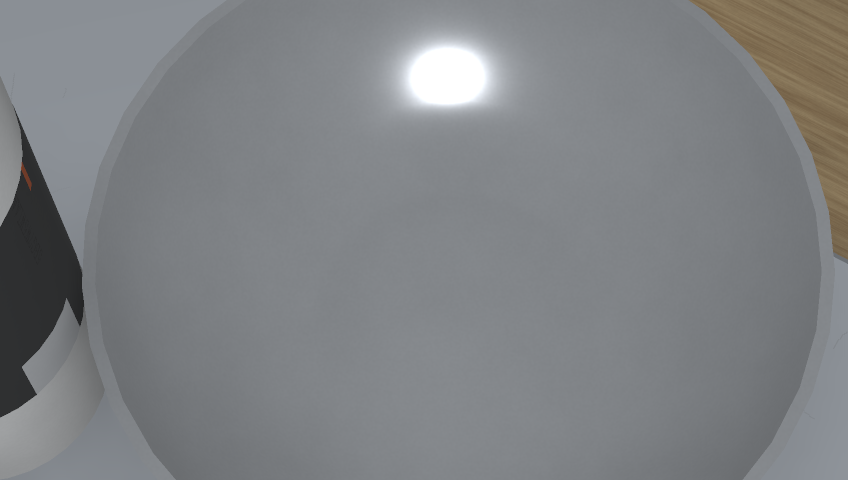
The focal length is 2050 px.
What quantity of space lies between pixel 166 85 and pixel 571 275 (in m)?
0.11

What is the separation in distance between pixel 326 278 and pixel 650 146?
3.41 inches

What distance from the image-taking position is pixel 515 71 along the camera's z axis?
1.690ft

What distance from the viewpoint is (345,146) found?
51.7 centimetres

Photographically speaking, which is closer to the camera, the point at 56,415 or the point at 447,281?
the point at 56,415

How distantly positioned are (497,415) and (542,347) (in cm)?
2.1

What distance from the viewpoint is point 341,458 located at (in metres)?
0.49

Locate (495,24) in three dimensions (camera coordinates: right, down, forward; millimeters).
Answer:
(18, -54, 511)

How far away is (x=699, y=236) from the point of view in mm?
499

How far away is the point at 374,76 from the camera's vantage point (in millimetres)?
515

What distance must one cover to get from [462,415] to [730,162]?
0.09m

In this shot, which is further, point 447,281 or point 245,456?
point 447,281

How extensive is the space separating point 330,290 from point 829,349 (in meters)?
0.12

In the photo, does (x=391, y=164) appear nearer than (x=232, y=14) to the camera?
No

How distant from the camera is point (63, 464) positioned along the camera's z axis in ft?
1.62

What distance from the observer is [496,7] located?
508 millimetres

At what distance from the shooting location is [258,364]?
1.628ft

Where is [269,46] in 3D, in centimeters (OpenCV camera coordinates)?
(-3.8, -4.7, 50.1)

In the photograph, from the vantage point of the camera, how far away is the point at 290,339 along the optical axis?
0.50 metres

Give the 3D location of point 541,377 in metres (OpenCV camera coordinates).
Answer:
(0.029, 0.033, 0.498)

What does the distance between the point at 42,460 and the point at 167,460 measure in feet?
0.18
